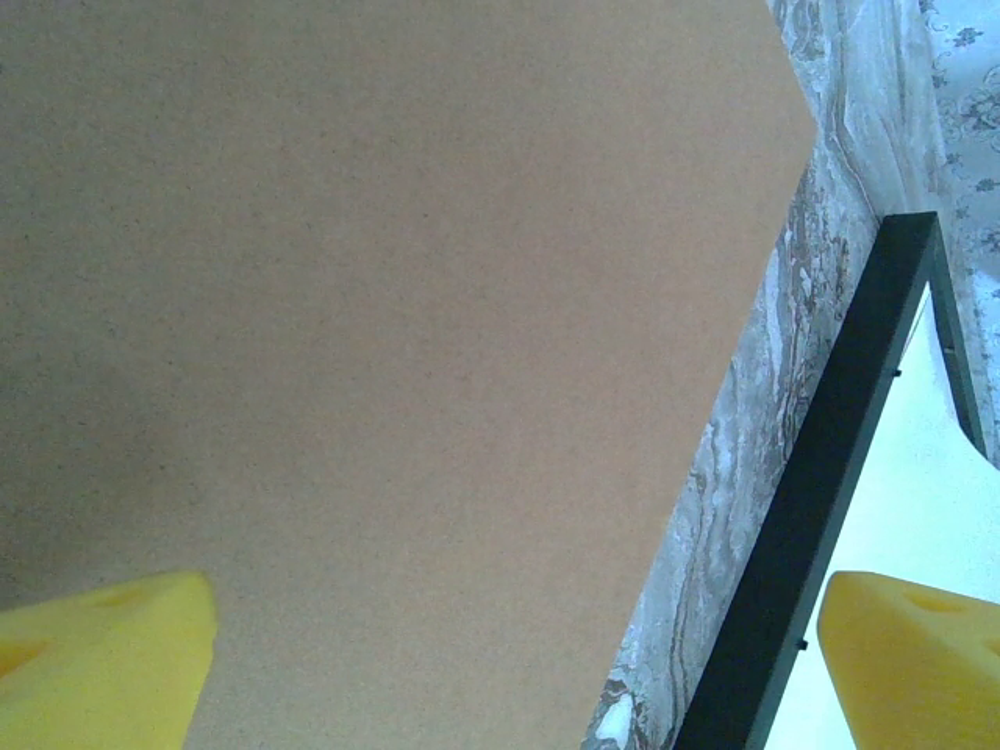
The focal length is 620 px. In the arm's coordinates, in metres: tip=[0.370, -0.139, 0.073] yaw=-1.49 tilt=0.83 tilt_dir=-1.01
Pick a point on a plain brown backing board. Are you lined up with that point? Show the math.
Plain brown backing board: at (380, 285)
Going straight down, the gripper lands at: (342, 522)
Offset right in the image ~ 0.009 m
Offset up in the image ~ 0.051 m
Image right, in the arm's axes = (cos(yaw), sin(yaw)) = (cos(-1.49), sin(-1.49)) = (0.081, -0.997)
Image up, in the arm's axes = (-sin(yaw), cos(yaw)) = (0.997, 0.081)
Move = offset right * image right + offset up * image up = 0.009 * (0.081, -0.997) + 0.051 * (0.997, 0.081) = (0.052, -0.005) m
Goal = tip + move = (0.370, -0.139) + (0.052, -0.005) = (0.422, -0.144) m
Distance to move = sqrt(0.052**2 + (-0.005)**2) = 0.052 m
Lined up (within 0.02 m)? 0.052 >= 0.02, so no
